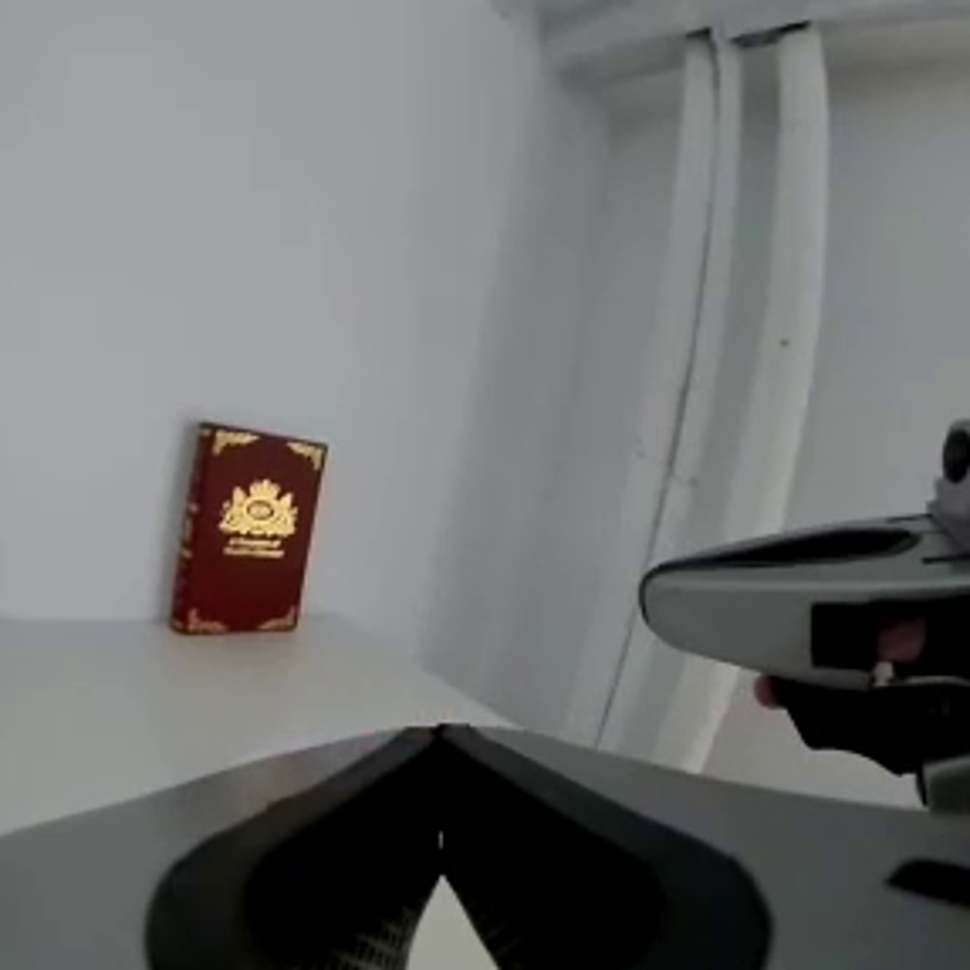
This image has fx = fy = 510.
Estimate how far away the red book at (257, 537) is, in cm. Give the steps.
Real span ≈ 17.4 cm
Endpoints: (183, 525), (310, 547)
Apparent span = √((310 - 183)² + (547 - 525)²) = 129 px
Depth = focal length · real span / apparent span = 510 · 17.4 / 129 = 68.8 cm
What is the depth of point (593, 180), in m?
1.098
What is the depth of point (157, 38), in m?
0.503
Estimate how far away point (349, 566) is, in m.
0.814
